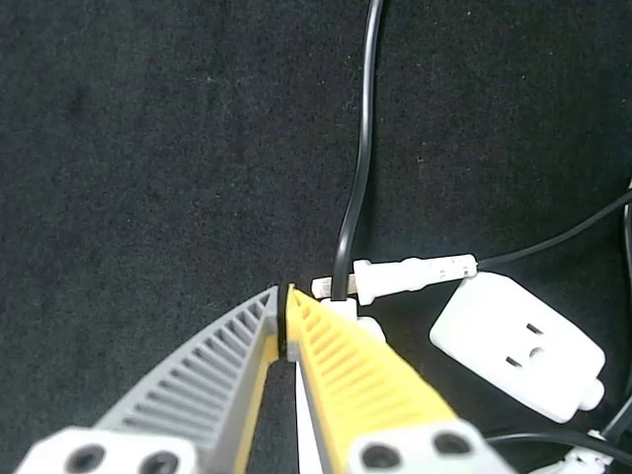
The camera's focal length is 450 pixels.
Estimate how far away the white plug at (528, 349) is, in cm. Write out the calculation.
True size ≈ 5.7 cm
Endpoints: (451, 298), (601, 398)
Size in the image = sqrt((601 - 451)^2 + (398 - 298)^2) = 180 px
Depth = focal length * true size / size in the image = 450 * 5.7 / 180 = 14.2 cm
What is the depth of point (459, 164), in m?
0.162
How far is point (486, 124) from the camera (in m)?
0.163
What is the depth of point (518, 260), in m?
0.160
